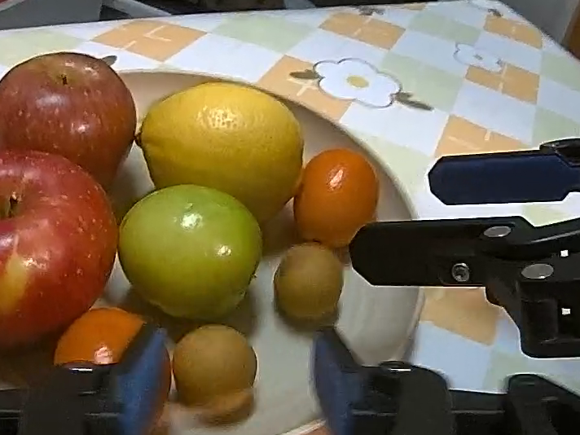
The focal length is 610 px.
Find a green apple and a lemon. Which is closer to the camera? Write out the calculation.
Green apple: at (191, 248), depth ≈ 19.0 cm
Lemon: at (224, 147), depth ≈ 21.9 cm
Comparison: 19.0 < 21.9
Answer: green apple
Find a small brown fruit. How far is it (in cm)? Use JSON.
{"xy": [213, 366], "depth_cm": 17.8}
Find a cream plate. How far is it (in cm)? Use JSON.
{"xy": [379, 338], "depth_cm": 20.4}
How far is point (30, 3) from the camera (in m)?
1.046
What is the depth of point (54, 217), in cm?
17.0
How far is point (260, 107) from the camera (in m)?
0.229
